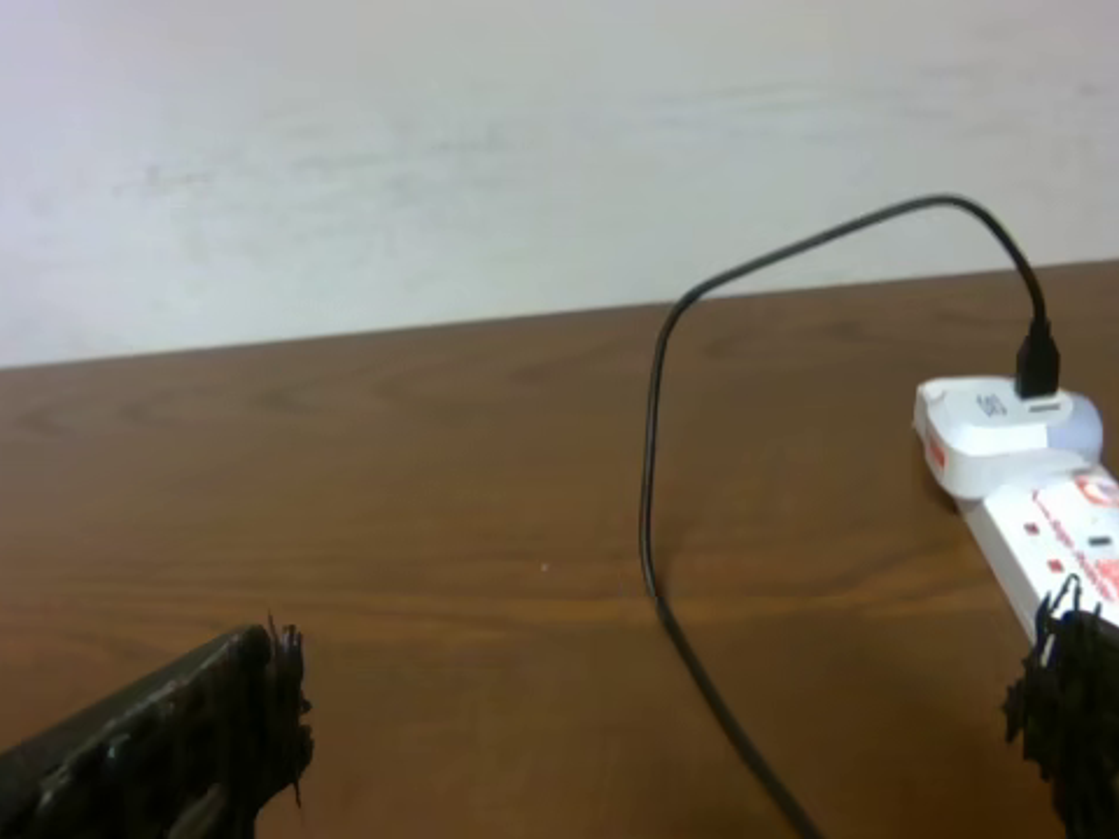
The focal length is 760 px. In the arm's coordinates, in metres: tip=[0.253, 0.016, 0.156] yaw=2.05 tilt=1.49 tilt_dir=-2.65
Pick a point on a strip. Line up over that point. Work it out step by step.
Strip: at (1099, 548)
Going straight down, the gripper lands: below the image
Error right in the image ≈ 0.162 m
Error up in the image ≈ 0.173 m
Image right, in the arm's axes = (cos(yaw), sin(yaw)) = (cos(2.05), sin(2.05)) = (-0.461, 0.887)
Image up, in the arm's axes = (-sin(yaw), cos(yaw)) = (-0.887, -0.461)
Move = error right × image right + error up × image up = 0.162 × (-0.461, 0.887) + 0.173 × (-0.887, -0.461) = (-0.228, 0.064) m
New position = tip + move = (0.253, 0.016) + (-0.228, 0.064) = (0.025, 0.080) m
Distance to move = √((-0.228)² + 0.064²) = 0.237 m
Lined up to begin with (within 0.02 m)? 0.237 ≥ 0.02, so no
